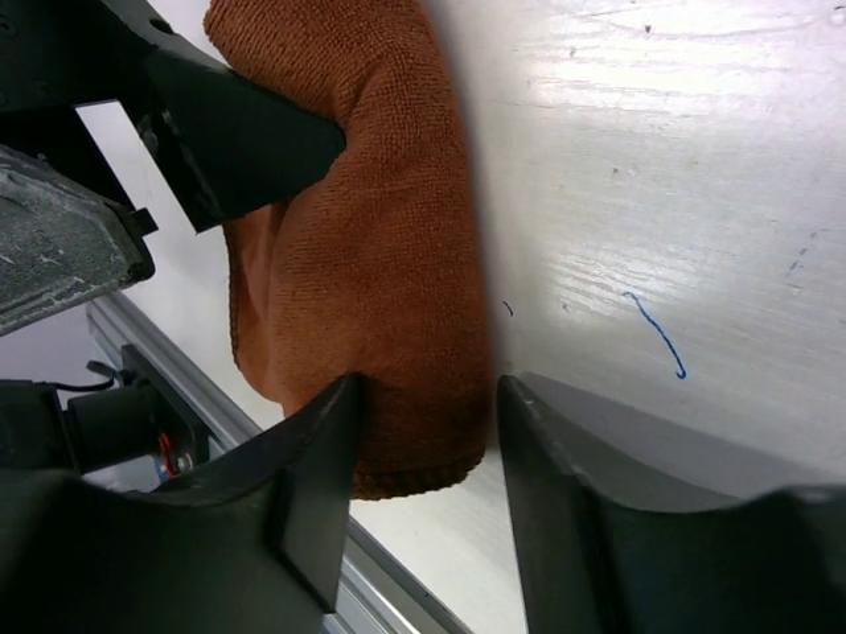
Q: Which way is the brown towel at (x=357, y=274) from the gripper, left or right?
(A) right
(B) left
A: (B)
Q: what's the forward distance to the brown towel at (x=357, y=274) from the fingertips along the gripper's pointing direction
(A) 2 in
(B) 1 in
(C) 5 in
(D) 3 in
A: (B)
